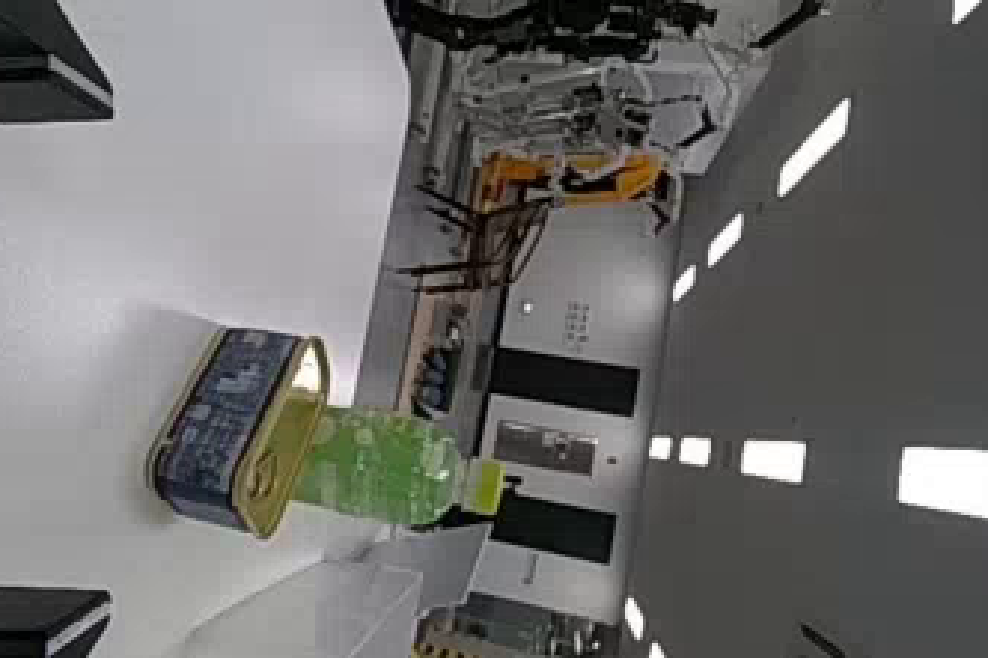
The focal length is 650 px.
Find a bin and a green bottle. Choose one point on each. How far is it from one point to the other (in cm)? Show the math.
Bin: pixel (305, 635), depth ~ 37.1 cm
Green bottle: pixel (376, 465), depth ~ 34.5 cm
Difference across the image ~ 11.2 cm
Depth difference = 37.1 - 34.5 = 2.6 cm
Total distance = sqrt(difference across the image**2 + depth difference**2) = sqrt(11.2**2 + 2.6**2) = 11.5 cm
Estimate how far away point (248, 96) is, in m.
0.335
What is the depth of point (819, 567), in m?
3.793
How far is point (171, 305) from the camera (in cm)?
29.3
